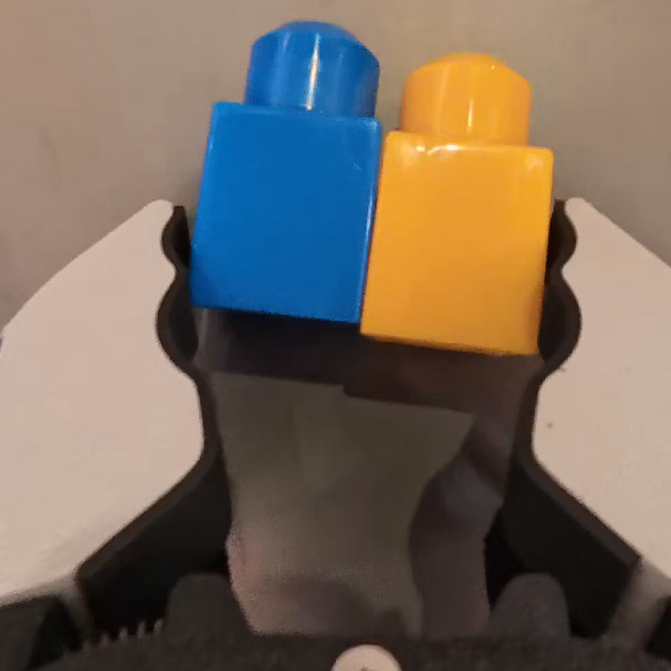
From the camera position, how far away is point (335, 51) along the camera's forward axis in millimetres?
112

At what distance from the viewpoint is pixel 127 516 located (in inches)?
2.77

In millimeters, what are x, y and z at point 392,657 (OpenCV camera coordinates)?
(5, 25, 55)

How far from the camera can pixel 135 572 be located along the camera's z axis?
0.071 m

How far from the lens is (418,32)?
0.141m

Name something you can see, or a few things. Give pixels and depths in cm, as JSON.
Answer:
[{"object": "blue block", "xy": [283, 211], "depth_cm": 11.2}, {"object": "yellow block", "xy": [459, 245], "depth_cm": 11.0}]

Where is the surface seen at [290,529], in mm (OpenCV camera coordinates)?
(-9, 39, 145)

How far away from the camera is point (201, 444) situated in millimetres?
77

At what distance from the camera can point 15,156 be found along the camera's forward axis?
5.73 inches

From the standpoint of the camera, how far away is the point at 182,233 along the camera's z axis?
0.395 feet

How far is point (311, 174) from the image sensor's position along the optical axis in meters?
0.111
